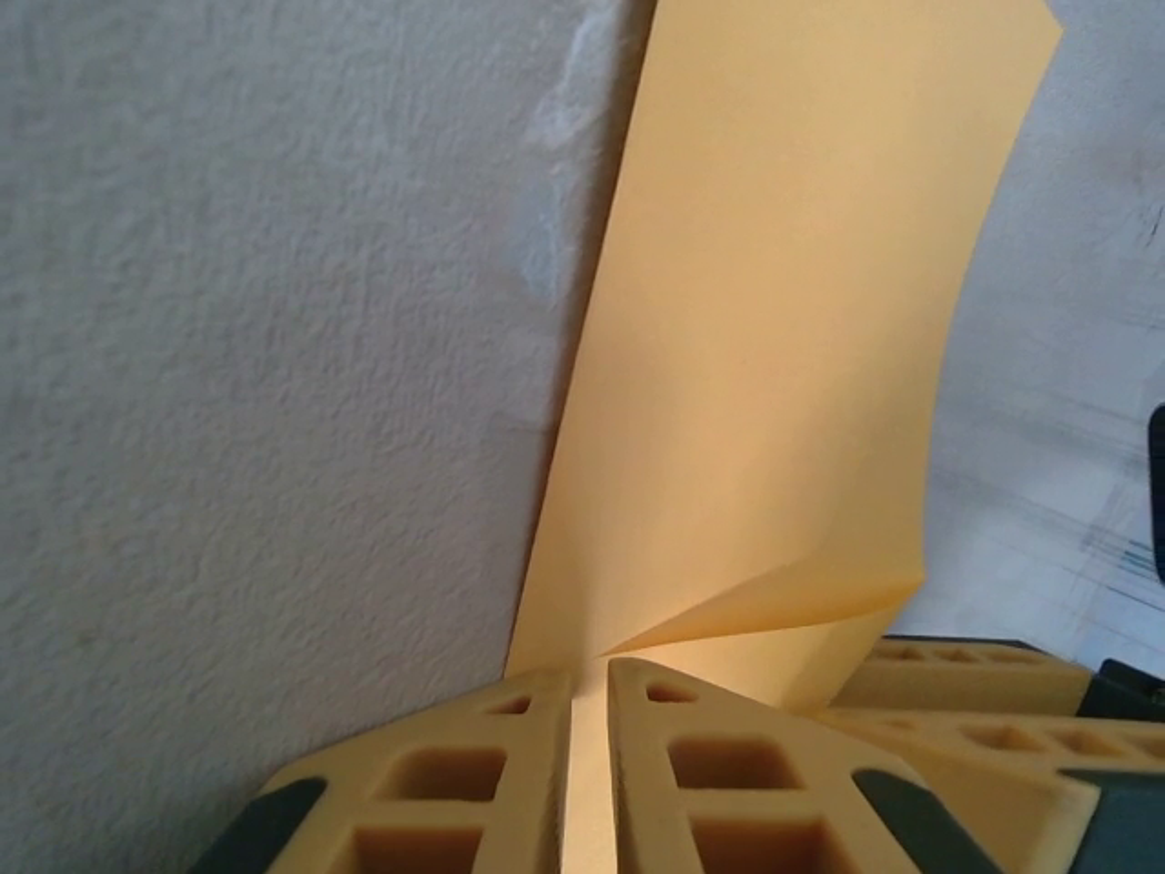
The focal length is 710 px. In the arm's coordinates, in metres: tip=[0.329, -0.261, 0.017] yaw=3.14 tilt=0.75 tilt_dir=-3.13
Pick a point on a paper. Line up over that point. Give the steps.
Paper: pixel (730, 527)
Where the gripper would land: (574, 686)
Offset right in the picture ≈ 0.031 m
Offset up in the picture ≈ 0.012 m
Picture right, in the arm's axes = (cos(yaw), sin(yaw)) = (cos(3.14), sin(3.14)) = (-1.000, 0.002)
Picture up, in the arm's axes = (-sin(yaw), cos(yaw)) = (-0.002, -1.000)
Move = offset right * picture right + offset up * picture up = 0.031 * (-1.000, 0.002) + 0.012 * (-0.002, -1.000) = (-0.031, -0.012) m
New position = tip + move = (0.329, -0.261) + (-0.031, -0.012) = (0.298, -0.273) m
Length of the move = sqrt((-0.031)^2 + (-0.012)^2) = 0.033 m
Lined up before moving (within 0.02 m)? 0.033 >= 0.02, so no
